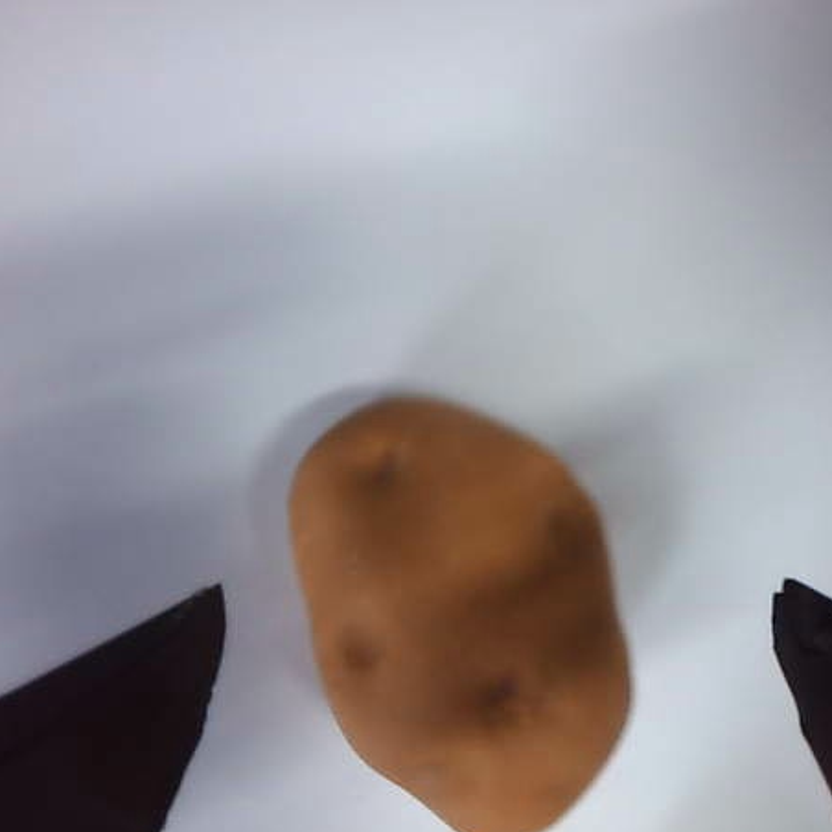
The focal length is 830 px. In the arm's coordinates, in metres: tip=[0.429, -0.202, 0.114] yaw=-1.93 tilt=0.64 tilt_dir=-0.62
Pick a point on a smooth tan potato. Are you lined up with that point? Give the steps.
Smooth tan potato: pixel (453, 617)
Where the gripper would land if lowered straight down: (476, 620)
Error right in the picture ≈ -0.004 m
Error up in the picture ≈ 0.000 m
Picture right, in the arm's axes = (cos(yaw), sin(yaw)) = (cos(-1.93), sin(-1.93)) = (-0.352, -0.936)
Picture up, in the arm's axes = (-sin(yaw), cos(yaw)) = (0.936, -0.352)
Move = error right × picture right + error up × picture up = -0.004 × (-0.352, -0.936) + 0.000 × (0.936, -0.352) = (0.001, 0.004) m
Goal = tip + move = (0.429, -0.202) + (0.001, 0.004) = (0.430, -0.198) m
Distance to move = √(0.001² + 0.004²) = 0.004 m
Lined up (within 0.02 m)? 0.004 < 0.02, so yes
